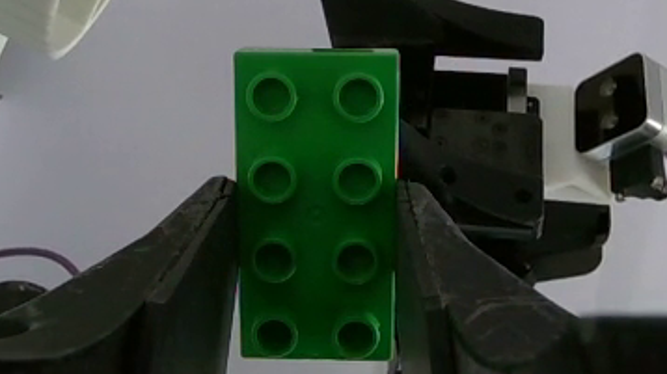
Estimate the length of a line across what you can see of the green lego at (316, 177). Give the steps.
Actual size ≈ 6.2 cm
Edge pixels: (316, 51), (316, 358)
Size in pixels = 358 - 51 = 307 px
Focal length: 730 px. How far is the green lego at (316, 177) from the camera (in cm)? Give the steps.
Distance from the camera = focal length · actual size / size in pixels = 730 · 6.2 / 307 = 14.7 cm
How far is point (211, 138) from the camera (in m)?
0.728
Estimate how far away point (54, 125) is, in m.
0.706
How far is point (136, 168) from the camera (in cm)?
73.2
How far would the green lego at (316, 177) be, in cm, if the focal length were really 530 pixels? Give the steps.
Distance from the camera = focal length · actual size / size in pixels = 530 · 6.2 / 307 = 10.7 cm
